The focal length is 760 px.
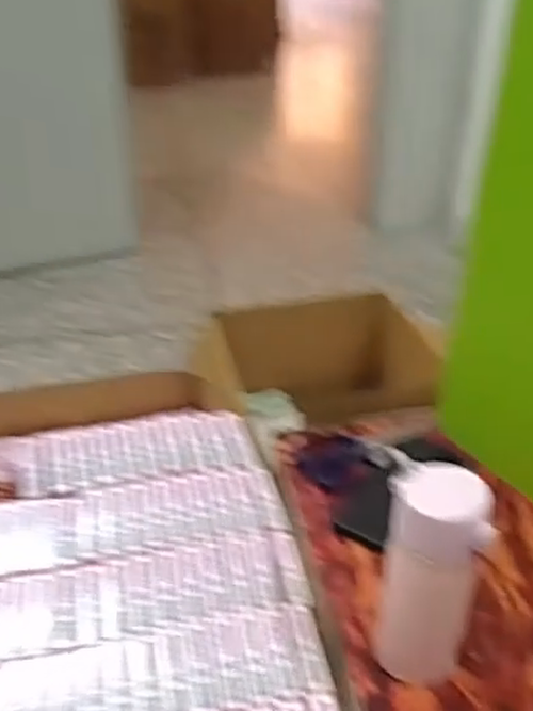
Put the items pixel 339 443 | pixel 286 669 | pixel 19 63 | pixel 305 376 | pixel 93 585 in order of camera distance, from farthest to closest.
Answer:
pixel 19 63 > pixel 305 376 > pixel 339 443 > pixel 93 585 > pixel 286 669

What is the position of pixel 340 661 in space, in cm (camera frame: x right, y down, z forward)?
(6.2, 25.7, 62.7)

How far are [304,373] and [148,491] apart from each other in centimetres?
78.2

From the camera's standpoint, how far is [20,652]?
25.12 inches

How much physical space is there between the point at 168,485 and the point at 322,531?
0.541 feet

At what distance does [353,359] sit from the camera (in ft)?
4.998

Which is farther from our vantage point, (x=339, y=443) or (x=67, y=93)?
(x=67, y=93)

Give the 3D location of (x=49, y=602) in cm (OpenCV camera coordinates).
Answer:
(-19.3, 22.0, 68.2)

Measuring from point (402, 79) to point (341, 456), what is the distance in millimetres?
1988

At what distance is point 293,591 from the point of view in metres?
0.688

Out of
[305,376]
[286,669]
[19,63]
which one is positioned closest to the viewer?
[286,669]

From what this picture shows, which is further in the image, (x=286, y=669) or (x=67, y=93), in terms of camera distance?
(x=67, y=93)

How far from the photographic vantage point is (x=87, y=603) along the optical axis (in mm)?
678

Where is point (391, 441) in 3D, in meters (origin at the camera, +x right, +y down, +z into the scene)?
(0.141, 0.097, 0.851)

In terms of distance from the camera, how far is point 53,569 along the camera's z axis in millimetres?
704

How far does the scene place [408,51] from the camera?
8.062ft

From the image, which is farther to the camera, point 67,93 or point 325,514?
point 67,93

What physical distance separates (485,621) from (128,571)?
32.7 cm

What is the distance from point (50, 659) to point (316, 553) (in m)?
0.254

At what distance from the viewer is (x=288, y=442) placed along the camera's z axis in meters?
0.864

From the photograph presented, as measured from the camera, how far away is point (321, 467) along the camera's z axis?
32.73 inches

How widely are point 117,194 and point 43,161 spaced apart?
0.249 meters

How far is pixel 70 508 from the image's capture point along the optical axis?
0.760 meters
